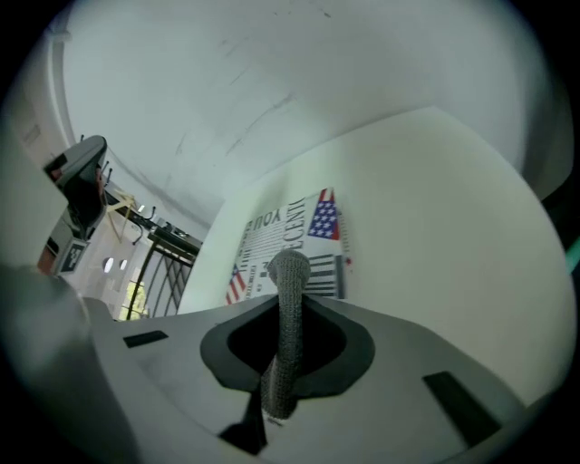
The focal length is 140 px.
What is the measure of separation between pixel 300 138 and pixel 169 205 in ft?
3.123

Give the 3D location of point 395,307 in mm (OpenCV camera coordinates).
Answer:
(87, 65, 87)

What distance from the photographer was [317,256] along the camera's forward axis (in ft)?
0.408

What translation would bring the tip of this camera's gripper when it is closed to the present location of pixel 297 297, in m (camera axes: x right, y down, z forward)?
(0.012, -0.004, -0.015)

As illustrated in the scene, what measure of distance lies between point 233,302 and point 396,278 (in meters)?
0.189

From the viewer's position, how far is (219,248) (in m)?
0.364

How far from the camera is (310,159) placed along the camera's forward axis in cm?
30.4

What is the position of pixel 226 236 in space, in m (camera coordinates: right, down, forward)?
(-0.186, 0.020, 0.378)

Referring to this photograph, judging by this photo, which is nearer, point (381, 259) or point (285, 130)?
point (381, 259)

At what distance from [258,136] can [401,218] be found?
15.02 inches

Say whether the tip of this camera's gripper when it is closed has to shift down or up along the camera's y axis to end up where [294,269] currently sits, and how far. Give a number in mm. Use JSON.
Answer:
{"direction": "up", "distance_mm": 23}

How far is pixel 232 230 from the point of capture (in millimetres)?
370

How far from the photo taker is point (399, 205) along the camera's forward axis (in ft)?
0.421

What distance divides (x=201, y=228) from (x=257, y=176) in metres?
0.790

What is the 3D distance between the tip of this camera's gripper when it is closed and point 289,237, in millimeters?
69

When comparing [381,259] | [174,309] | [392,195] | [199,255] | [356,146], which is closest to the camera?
[381,259]

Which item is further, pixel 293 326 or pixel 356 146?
pixel 356 146

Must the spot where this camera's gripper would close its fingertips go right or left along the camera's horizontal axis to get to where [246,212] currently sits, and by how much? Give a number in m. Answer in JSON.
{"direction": "left", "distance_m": 0.113}

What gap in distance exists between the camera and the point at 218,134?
1.097ft

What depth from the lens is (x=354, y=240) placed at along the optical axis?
0.144m

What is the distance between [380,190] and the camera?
0.153 metres

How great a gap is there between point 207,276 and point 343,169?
0.415 m

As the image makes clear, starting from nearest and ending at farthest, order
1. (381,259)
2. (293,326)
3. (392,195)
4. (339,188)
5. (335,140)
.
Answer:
(293,326)
(381,259)
(392,195)
(339,188)
(335,140)

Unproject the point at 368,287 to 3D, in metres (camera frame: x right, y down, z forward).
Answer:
(0.072, 0.054, 0.111)

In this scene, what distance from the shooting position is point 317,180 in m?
0.244

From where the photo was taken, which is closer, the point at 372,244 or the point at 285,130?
the point at 372,244

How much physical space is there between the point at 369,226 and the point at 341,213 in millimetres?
43
